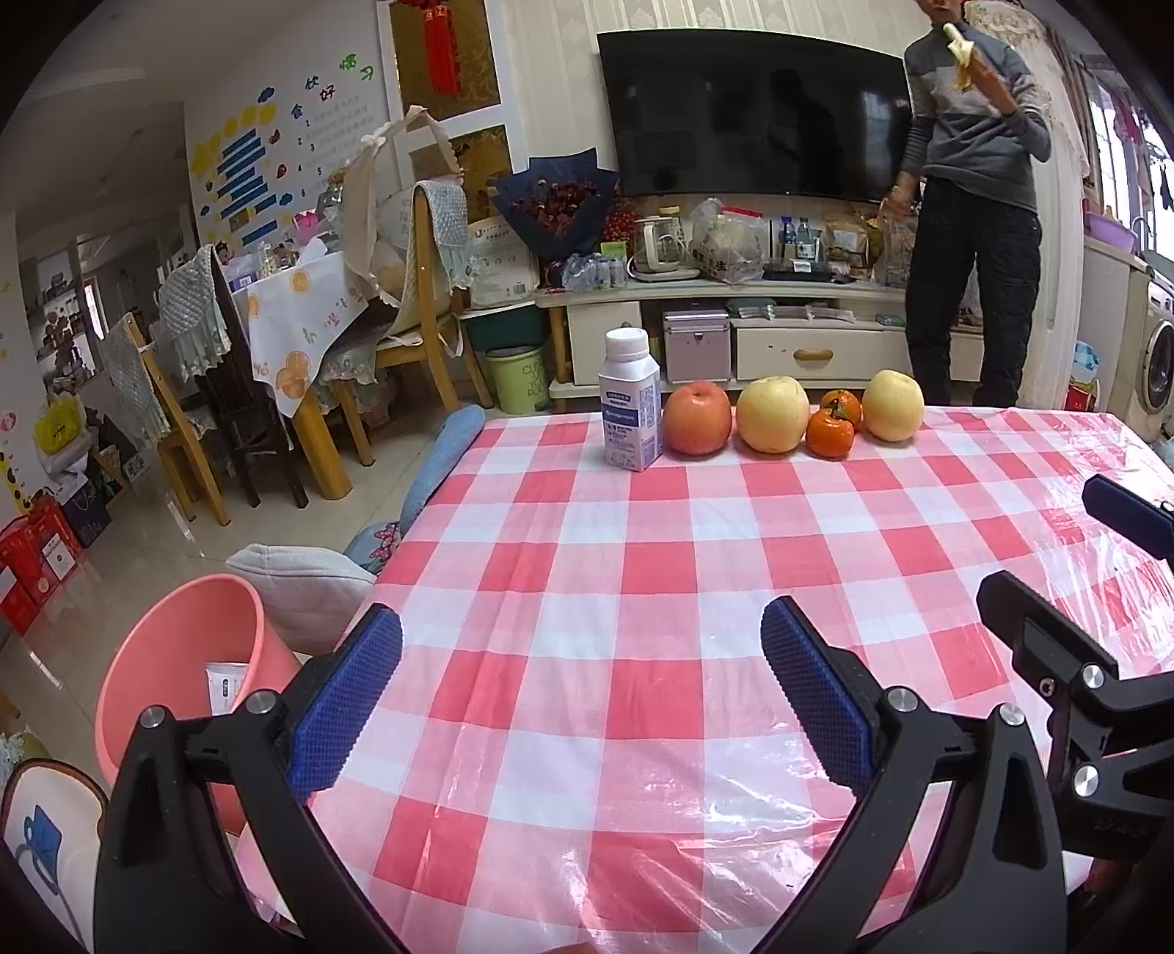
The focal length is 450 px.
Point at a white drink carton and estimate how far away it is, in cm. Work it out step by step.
Position in the image: (629, 401)
Endpoints: (627, 327), (632, 471)
Apparent size = sqrt((632 - 627)**2 + (471 - 327)**2) = 144 px
Physical size ~ 14.0 cm
Depth = focal length * physical size / apparent size = 450 * 14.0 / 144 = 43.8 cm
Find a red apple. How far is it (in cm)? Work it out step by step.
Position in the image: (698, 419)
Endpoints: (697, 381), (697, 458)
Apparent size = 458 - 381 = 77 px
Physical size ~ 7.9 cm
Depth = focal length * physical size / apparent size = 450 * 7.9 / 77 = 46.2 cm
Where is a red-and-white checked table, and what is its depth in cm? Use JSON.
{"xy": [661, 588], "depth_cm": 31.3}
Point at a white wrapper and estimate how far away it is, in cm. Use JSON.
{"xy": [226, 687], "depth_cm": 30.1}
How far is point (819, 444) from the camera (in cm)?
41.1
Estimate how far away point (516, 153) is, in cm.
135.9
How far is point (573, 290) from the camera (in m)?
1.356
